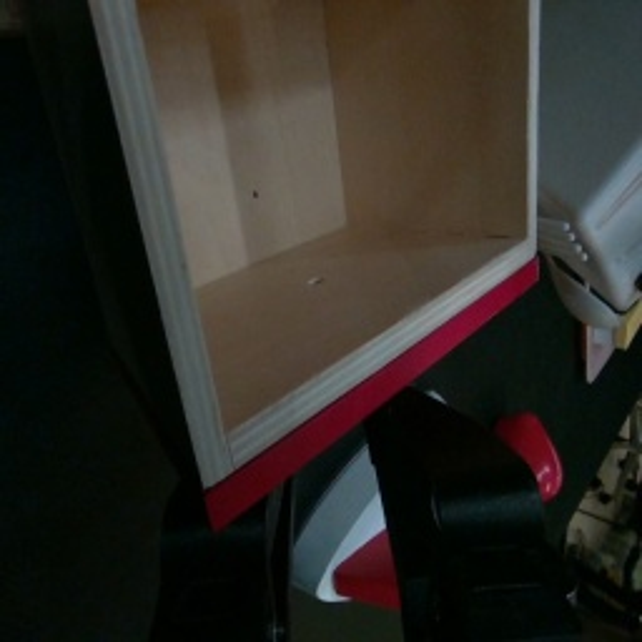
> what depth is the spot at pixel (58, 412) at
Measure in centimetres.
I'd estimate 11.6 cm.
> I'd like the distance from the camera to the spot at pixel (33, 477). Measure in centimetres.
The spot at pixel (33, 477) sits about 11.5 cm away.
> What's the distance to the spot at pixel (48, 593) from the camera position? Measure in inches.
Its depth is about 4.8 in.
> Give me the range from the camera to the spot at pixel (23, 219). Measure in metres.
Depth: 0.103 m.
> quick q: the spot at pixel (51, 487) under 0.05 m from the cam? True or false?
False
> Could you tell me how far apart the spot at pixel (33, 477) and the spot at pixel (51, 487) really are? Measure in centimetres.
About 0.5 cm apart.
